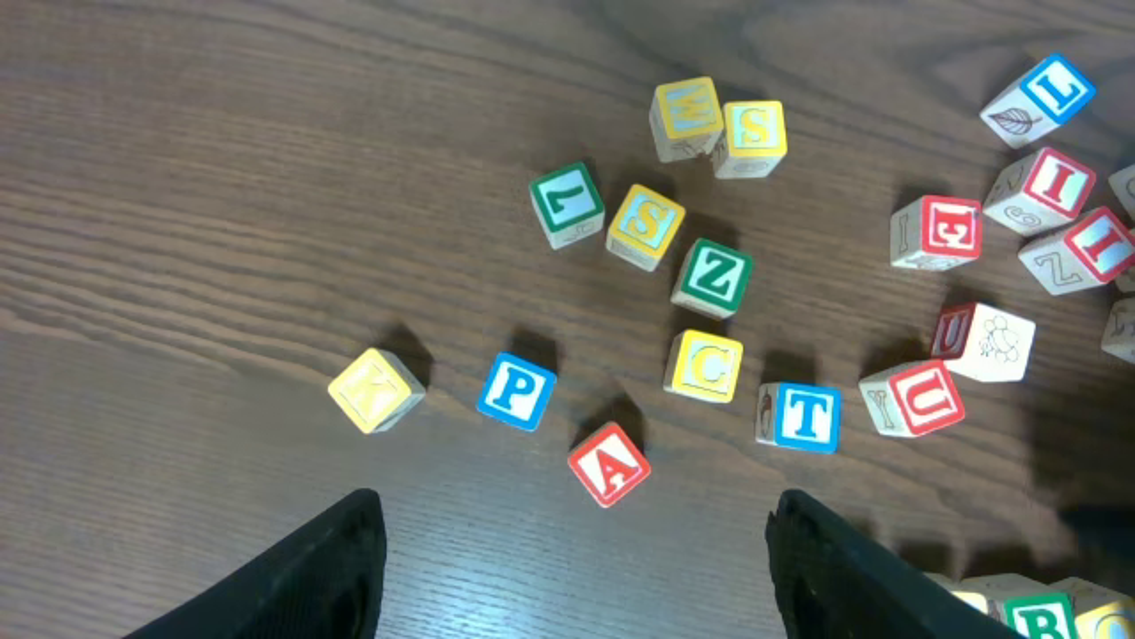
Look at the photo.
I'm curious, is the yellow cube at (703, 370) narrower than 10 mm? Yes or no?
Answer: No.
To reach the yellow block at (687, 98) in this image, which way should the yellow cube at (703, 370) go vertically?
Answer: up
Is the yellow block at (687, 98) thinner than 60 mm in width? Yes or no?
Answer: Yes.
